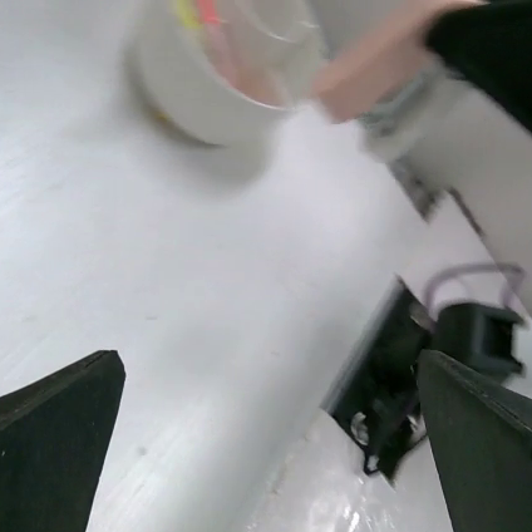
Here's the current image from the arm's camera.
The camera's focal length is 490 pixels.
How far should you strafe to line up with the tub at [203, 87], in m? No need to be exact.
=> 0.06 left
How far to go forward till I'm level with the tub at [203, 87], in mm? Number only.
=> 278
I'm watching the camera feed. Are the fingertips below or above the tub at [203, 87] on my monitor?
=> below
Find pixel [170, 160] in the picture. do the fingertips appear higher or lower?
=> lower
